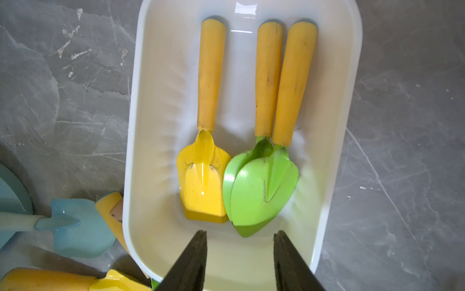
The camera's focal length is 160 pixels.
Question: Estimate the sideways and vertical offset of the yellow handle near x=302, y=33 from the gripper's line of sight.
Answer: 55 millimetres to the right and 106 millimetres up should do it.

Question: How far ahead along the tool axis is the yellow handle near x=302, y=33 from the TCP?
Answer: 104 millimetres more.

Question: How far in front of the end effector tip, along its axis, is the shovel near x=265, y=182?
Answer: 64 millimetres ahead.

Question: Relative to the gripper, how far over to the left or right is the shovel near x=265, y=182?
Answer: About 26 millimetres to the right, I think.

